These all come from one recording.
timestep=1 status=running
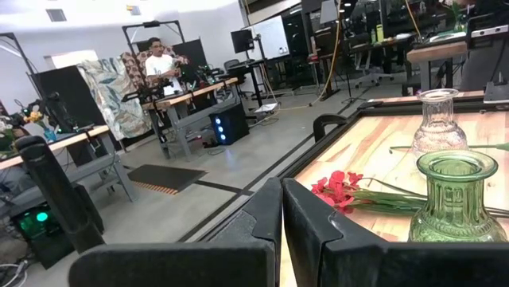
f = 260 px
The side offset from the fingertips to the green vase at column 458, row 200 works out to 145 millimeters right.
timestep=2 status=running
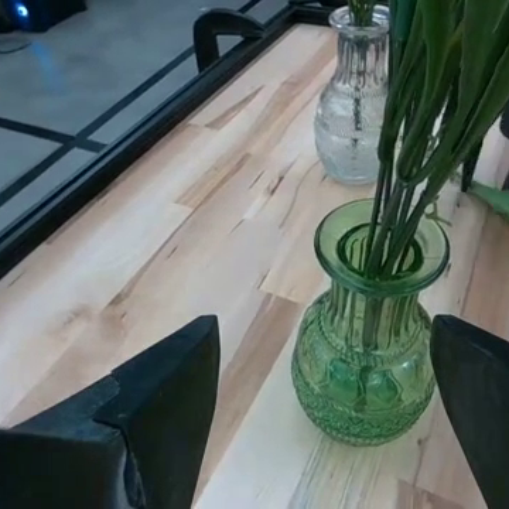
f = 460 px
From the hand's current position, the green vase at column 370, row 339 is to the right.
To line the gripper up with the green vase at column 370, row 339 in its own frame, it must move 43 millimeters down.
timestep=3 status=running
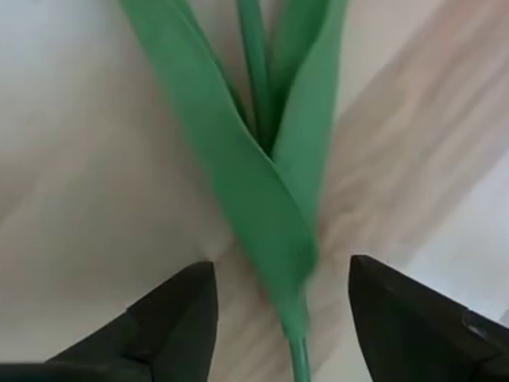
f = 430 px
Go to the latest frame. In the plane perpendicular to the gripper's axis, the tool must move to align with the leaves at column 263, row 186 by 5 millimeters left and 24 millimeters up.
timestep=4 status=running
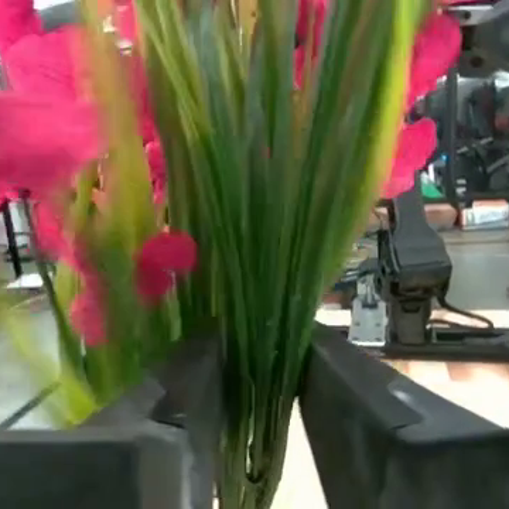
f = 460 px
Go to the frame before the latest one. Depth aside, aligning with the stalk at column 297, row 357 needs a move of 6 millimeters right and 27 millimeters down.
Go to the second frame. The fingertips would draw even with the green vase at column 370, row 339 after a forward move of 75 millimeters.
